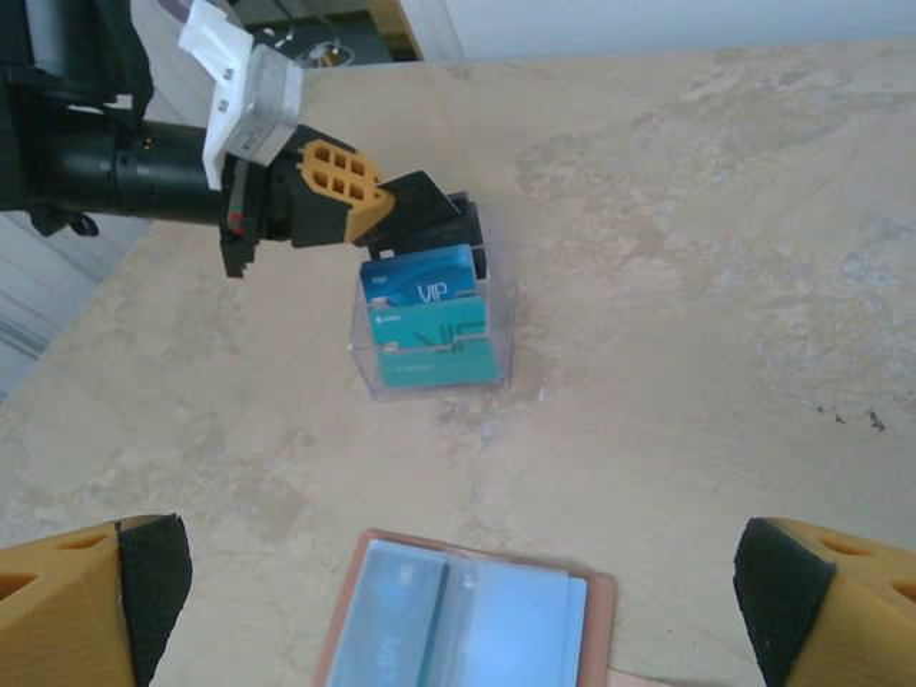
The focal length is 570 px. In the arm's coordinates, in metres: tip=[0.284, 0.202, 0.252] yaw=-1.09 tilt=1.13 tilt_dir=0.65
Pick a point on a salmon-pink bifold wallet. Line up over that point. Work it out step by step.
Salmon-pink bifold wallet: pixel (430, 637)
Where the gripper would land: (625, 680)
Gap right in the picture ≈ -0.100 m
Gap up in the picture ≈ 0.022 m
Picture right, in the arm's axes = (cos(yaw), sin(yaw)) = (cos(-1.09), sin(-1.09)) = (0.462, -0.887)
Picture up, in the arm's axes = (-sin(yaw), cos(yaw)) = (0.887, 0.462)
Move = gap right × picture right + gap up × picture up = -0.100 × (0.462, -0.887) + 0.022 × (0.887, 0.462) = (-0.027, 0.099) m
New position = tip + move = (0.284, 0.202) + (-0.027, 0.099) = (0.257, 0.301) m
Length of the move = √((-0.027)² + 0.099²) = 0.103 m
Lined up before the move (within 0.02 m)? 0.103 ≥ 0.02, so no
